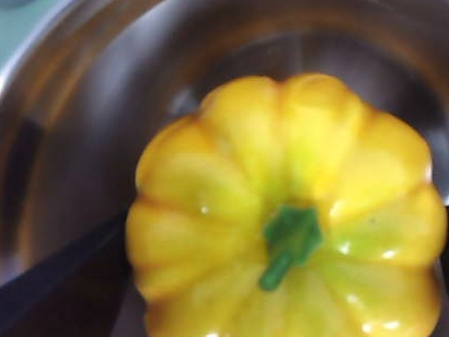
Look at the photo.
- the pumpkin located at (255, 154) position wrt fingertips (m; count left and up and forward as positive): [0.01, 0.03, -0.01]
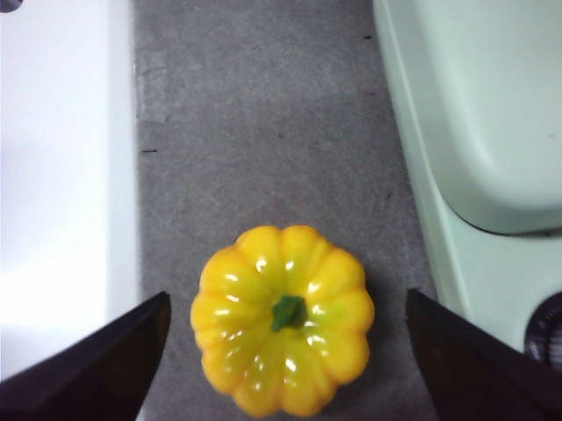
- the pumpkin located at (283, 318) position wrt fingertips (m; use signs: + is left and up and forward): [0.00, -0.02, 0.02]
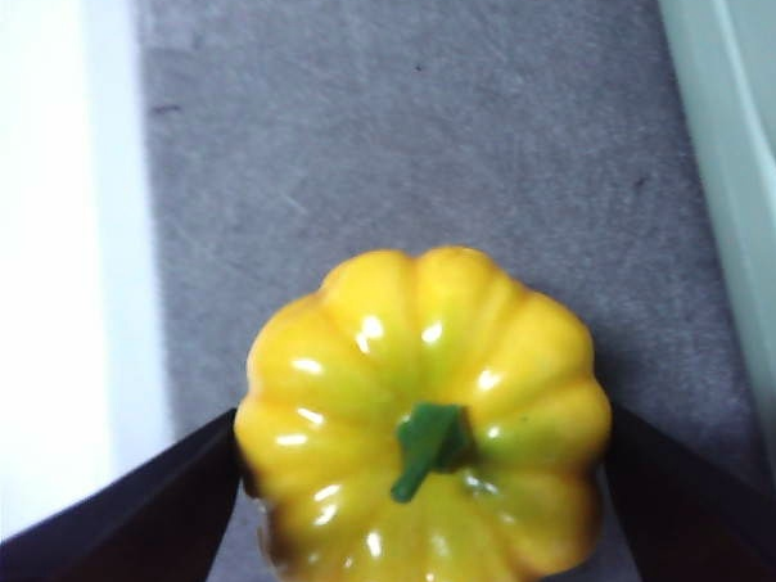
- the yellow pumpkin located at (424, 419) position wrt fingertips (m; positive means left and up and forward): [0.00, 0.02, -0.02]
